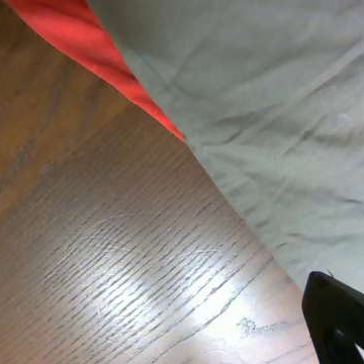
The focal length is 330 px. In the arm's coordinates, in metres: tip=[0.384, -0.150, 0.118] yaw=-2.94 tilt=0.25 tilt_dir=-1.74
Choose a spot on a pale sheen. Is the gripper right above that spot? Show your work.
Pale sheen: at (153, 252)
Spot straight below the gripper: (122, 196)
Offset right in the picture ≈ 0.020 m
Offset up in the picture ≈ -0.040 m
Picture right, in the arm's axes = (cos(yaw), sin(yaw)) = (cos(-2.94), sin(-2.94)) = (-0.980, -0.200)
Picture up, in the arm's axes = (-sin(yaw), cos(yaw)) = (0.200, -0.980)
Move = offset right × picture right + offset up × picture up = 0.020 × (-0.980, -0.200) + (-0.040) × (0.200, -0.980) = (-0.028, 0.035) m
Goal = tip + move = (0.384, -0.150) + (-0.028, 0.035) = (0.356, -0.115) m
Length of the move = √((-0.028)² + 0.035²) = 0.045 m
Lined up (within 0.02 m)? 0.045 ≥ 0.02, so no
